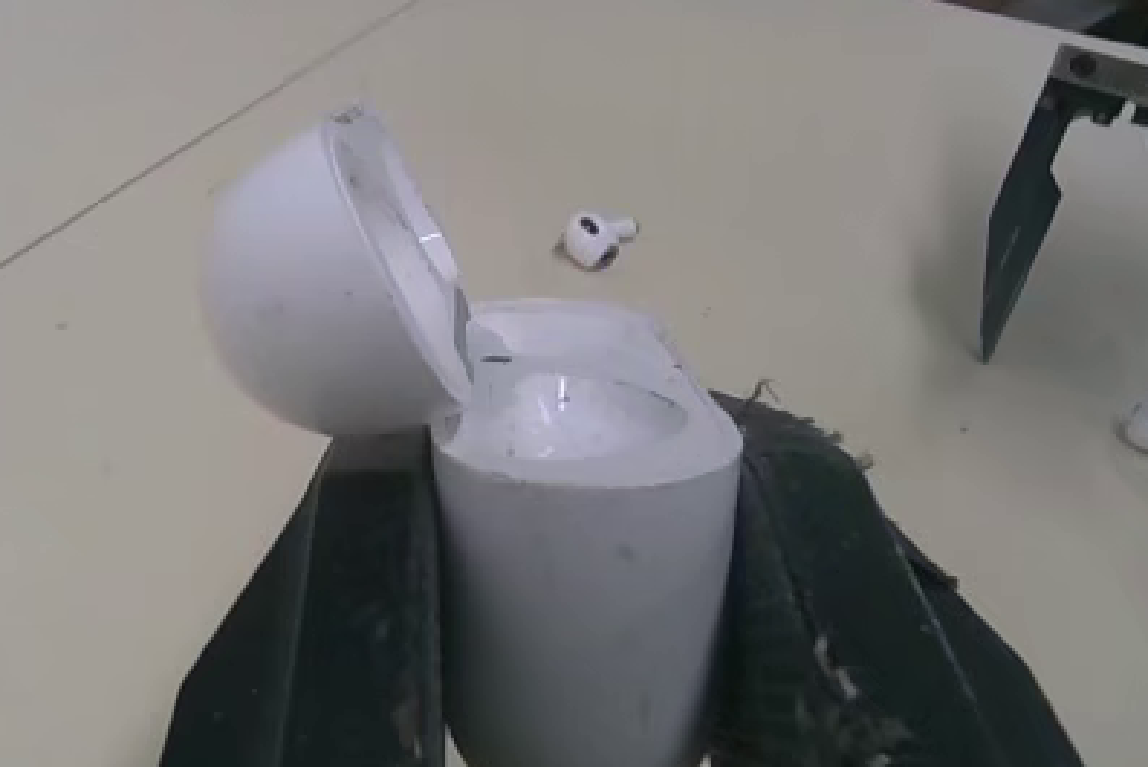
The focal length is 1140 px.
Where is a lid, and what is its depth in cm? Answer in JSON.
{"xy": [307, 270], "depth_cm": 7.3}
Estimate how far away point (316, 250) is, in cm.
7.3
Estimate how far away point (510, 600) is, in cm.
7.1
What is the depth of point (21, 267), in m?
0.30
